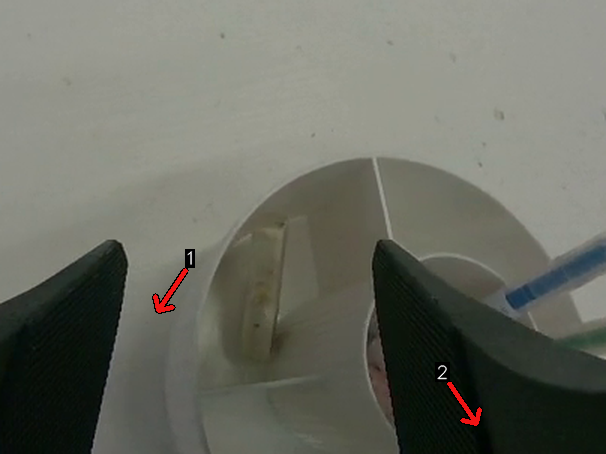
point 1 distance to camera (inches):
10
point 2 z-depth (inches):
3
